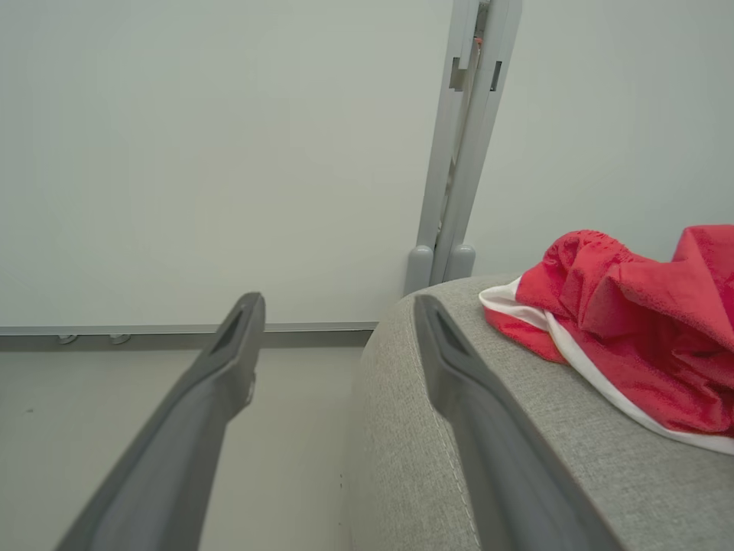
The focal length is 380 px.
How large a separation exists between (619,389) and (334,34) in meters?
0.48

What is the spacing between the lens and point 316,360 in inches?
29.22

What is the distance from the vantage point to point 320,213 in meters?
0.59

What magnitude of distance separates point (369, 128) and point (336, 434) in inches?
18.72

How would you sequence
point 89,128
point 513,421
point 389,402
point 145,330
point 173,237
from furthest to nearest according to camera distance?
point 145,330, point 173,237, point 89,128, point 389,402, point 513,421

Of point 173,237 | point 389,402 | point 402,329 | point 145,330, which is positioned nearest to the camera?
point 389,402

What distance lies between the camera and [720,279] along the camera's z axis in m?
0.21

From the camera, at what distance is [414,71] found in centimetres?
51.4

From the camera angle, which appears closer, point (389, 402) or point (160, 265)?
point (389, 402)

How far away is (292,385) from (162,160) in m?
0.44

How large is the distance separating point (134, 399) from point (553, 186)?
0.80 meters

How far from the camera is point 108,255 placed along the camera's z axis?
0.57 metres

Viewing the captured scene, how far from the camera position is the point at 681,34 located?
53.1 cm

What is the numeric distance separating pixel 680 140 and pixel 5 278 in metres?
1.12

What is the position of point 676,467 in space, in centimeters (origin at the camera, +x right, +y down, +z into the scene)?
(15.2, 9.4, 18.4)

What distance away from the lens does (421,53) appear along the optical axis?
50.5 centimetres

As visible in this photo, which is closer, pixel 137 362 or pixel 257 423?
pixel 257 423

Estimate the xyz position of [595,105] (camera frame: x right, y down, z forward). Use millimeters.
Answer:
(320, -239, 567)

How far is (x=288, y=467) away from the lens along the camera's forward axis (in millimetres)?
539

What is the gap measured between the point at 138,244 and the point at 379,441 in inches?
20.33

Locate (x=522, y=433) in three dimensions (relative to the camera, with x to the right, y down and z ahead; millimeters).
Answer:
(28, 28, 67)

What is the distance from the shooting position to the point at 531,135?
577mm

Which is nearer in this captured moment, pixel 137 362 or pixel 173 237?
pixel 173 237
